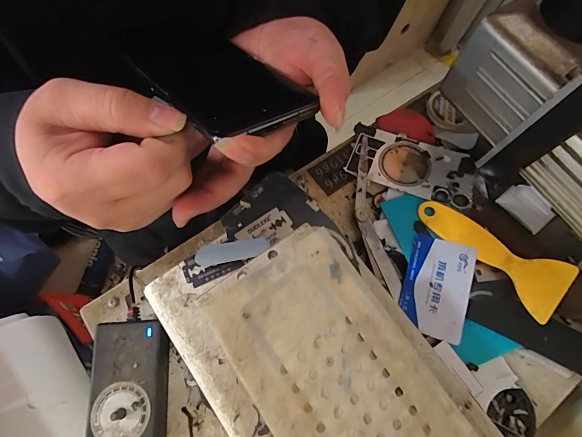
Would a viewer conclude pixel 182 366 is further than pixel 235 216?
Yes

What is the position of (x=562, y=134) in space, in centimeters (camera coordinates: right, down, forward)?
(21.3, -6.6, 26.3)

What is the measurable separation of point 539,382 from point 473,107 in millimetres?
248

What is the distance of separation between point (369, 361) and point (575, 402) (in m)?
0.349

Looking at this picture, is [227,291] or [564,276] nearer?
[227,291]

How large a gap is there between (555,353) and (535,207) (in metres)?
0.132

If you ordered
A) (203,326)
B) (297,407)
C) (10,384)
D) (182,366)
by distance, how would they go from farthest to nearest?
(10,384) → (182,366) → (203,326) → (297,407)

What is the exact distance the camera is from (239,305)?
0.173m

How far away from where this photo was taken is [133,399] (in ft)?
0.790

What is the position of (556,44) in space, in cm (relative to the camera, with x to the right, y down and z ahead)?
(18.4, -12.0, 23.2)

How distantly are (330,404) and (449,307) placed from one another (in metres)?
0.169

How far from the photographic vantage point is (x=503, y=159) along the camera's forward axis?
322mm

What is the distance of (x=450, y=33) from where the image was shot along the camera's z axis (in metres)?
1.490

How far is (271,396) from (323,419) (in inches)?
1.04

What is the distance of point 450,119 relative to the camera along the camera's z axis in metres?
0.369

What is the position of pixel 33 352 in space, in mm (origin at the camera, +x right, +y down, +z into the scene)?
(-532, 277, 691)

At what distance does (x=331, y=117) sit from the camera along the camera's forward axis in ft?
0.619

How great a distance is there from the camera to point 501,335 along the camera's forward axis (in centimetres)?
28.7

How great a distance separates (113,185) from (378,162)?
0.258 m

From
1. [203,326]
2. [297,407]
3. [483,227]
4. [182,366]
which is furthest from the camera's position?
[483,227]

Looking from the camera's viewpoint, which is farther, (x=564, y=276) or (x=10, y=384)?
(x=10, y=384)

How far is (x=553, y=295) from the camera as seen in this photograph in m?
0.276

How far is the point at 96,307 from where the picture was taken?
0.945 feet
